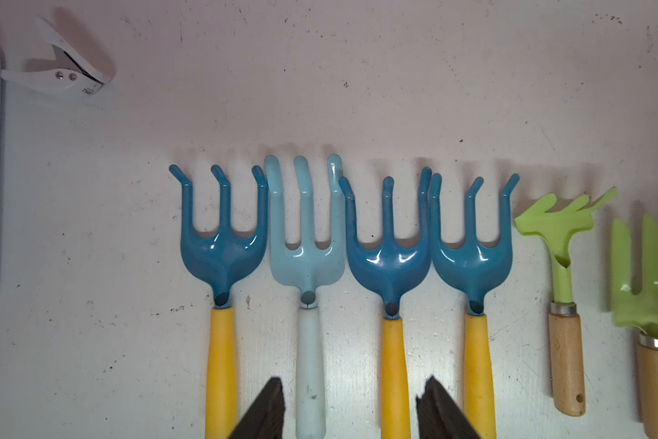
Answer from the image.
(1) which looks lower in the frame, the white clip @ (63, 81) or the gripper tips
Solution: the gripper tips
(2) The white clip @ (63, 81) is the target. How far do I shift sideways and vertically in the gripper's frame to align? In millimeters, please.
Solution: 217 mm left, 74 mm up
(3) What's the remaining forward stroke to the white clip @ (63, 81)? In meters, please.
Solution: 0.189 m
